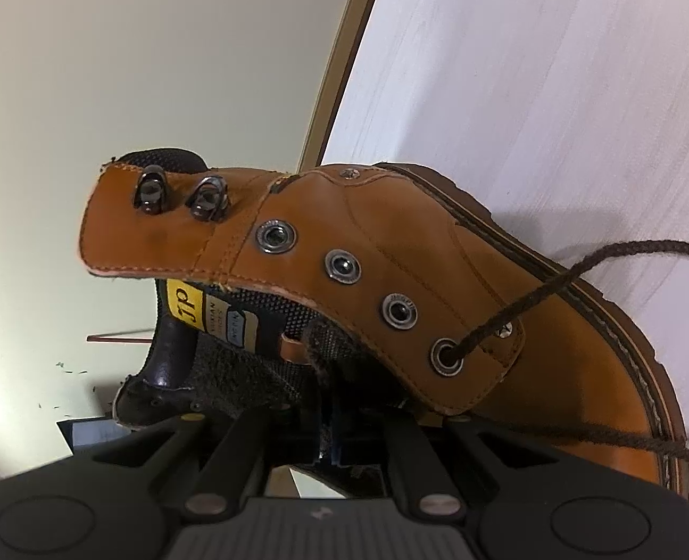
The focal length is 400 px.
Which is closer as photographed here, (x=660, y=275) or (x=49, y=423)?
(x=660, y=275)

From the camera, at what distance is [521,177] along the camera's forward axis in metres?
0.226

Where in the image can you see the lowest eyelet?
(447, 355)

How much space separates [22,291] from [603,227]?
196.7 cm

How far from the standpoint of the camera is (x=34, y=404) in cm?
181.8

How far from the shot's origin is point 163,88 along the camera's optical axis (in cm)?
111.5

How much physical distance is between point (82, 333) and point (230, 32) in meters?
1.550

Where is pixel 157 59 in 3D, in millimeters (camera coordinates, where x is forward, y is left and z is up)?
(1038, 602, 736)

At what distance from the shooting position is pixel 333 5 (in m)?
1.142

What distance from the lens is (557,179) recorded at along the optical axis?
0.199 meters

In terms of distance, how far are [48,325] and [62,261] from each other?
43.3 centimetres

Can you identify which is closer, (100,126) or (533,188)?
(533,188)

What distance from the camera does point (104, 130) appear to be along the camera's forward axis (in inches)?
43.66

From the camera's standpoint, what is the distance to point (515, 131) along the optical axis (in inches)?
8.69

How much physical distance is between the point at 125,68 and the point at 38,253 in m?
0.845

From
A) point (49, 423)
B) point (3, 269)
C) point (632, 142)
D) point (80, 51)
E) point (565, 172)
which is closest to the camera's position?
point (632, 142)

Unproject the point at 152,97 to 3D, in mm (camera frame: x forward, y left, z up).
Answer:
(1117, 640, 631)

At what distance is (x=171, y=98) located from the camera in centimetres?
115.5
